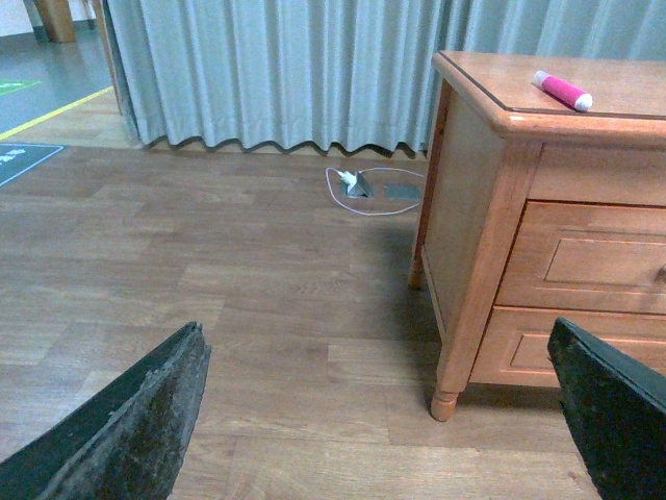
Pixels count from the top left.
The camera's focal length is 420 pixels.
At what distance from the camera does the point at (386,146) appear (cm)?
178.7 centimetres.
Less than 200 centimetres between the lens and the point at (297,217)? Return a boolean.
True
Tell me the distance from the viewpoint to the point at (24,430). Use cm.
66.7 centimetres.
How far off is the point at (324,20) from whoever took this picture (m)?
1.502 metres.
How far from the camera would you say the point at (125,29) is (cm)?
146.4 centimetres.
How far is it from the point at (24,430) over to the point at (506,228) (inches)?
31.0 inches.
